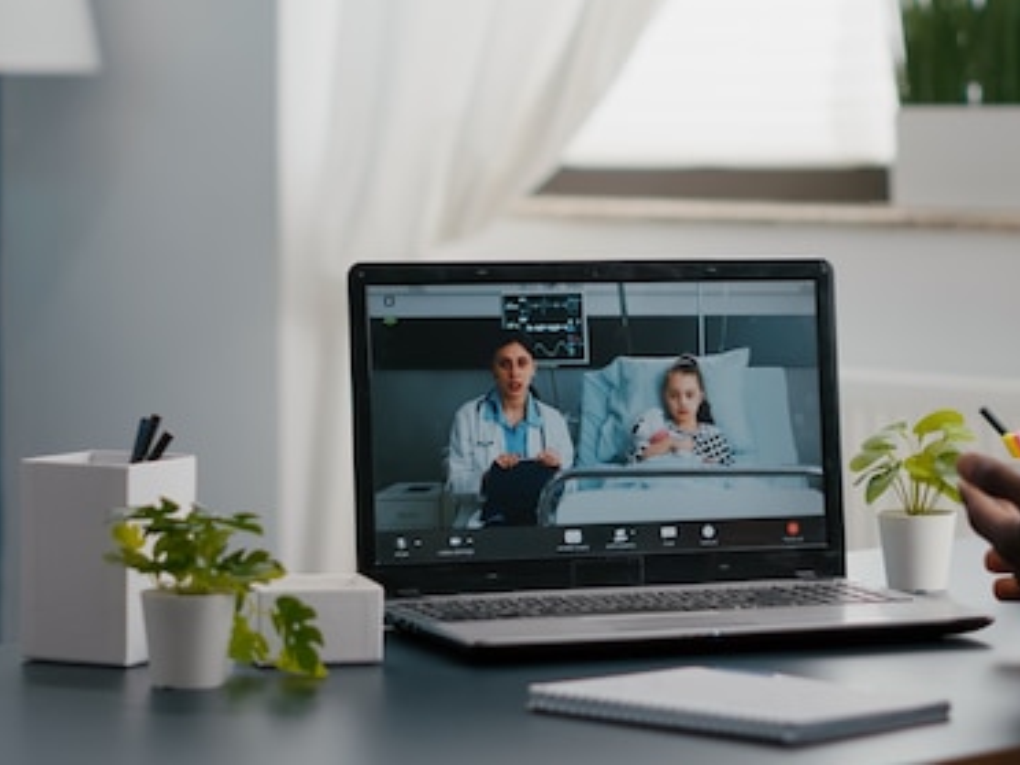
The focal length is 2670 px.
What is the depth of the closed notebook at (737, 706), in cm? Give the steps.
Edges: (527, 698), (949, 717)
Actual size: about 26.1 cm
Apparent size = sqrt((949 - 527)^2 + (717 - 698)^2) = 422 px
Depth = focal length * actual size / apparent size = 2670 * 26.1 / 422 = 165.1 cm
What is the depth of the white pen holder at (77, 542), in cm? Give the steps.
Edges: (107, 449), (107, 666)
Actual size: about 14.9 cm
Apparent size = 666 - 449 = 217 px
Depth = focal length * actual size / apparent size = 2670 * 14.9 / 217 = 183.3 cm
